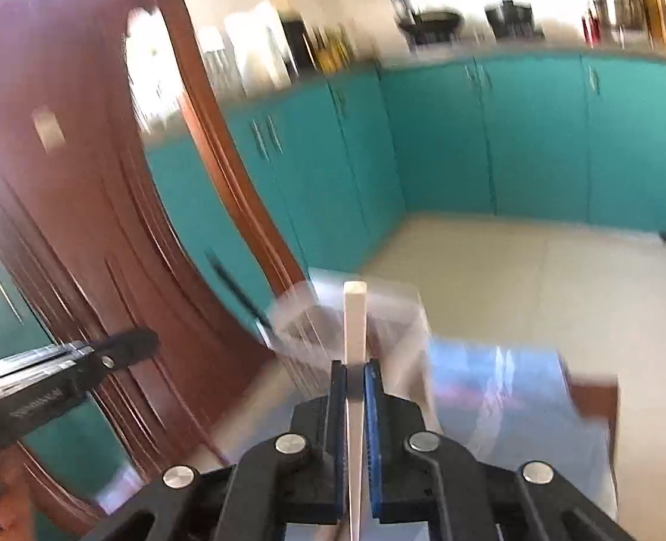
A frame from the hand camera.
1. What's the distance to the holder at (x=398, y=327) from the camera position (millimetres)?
about 301 millimetres
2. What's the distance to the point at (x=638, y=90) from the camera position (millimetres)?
about 820 millimetres
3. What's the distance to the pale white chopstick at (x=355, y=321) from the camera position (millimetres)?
about 115 millimetres
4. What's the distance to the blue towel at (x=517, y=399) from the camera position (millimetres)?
about 326 millimetres
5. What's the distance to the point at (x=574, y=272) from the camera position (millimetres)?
about 1098 millimetres
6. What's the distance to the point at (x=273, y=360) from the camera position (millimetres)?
about 415 millimetres
